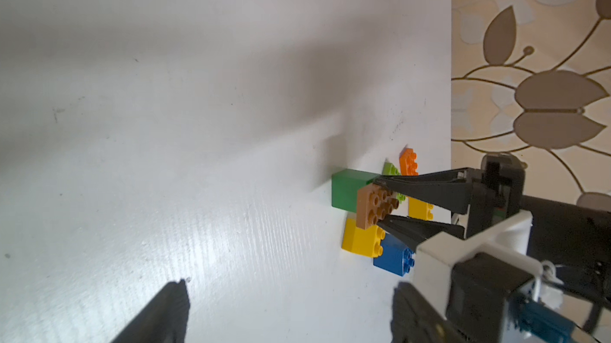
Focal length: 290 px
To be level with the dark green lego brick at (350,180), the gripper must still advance 17 cm.
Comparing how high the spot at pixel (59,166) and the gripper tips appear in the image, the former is higher.
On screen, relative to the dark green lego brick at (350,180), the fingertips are lower.
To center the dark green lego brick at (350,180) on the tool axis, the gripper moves 6 cm to the right and 8 cm down.
